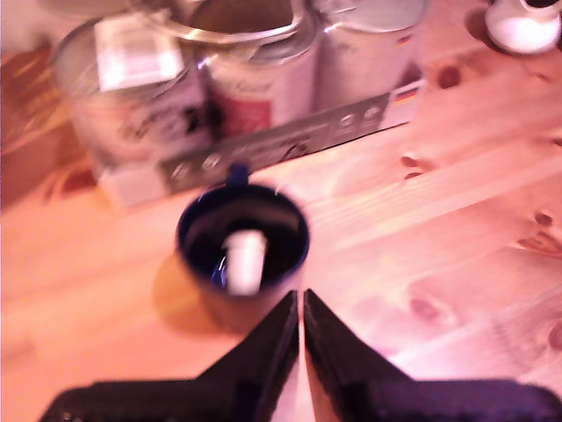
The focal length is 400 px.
Operator: What is the distance between the camera and the cream coffee capsule at 243,262 in cm? Digits only.
Robot: 29.0
Operator: how far away is the point at 198,159 from the camera in this shot
Report lengths in cm. Digits only.
Robot: 33.7
Operator: what is distance of the point at 190,265 to the camera
Report lengths in cm. Digits only.
Robot: 23.3
Operator: how far past the point at 205,220 is the point at 36,172, depth-wise
Report lengths in cm. Digits only.
Robot: 10.6
Operator: Checking: how far is the point at 24,118 from the cream coffee capsule at 243,262 in cm? Digits only.
Robot: 29.9
Operator: distance from camera to the point at 24,118 in cm? Digits only.
Robot: 41.4
Operator: Can you tell how far the point at 501,70 is from the camera in cm? Digits only.
Robot: 46.3
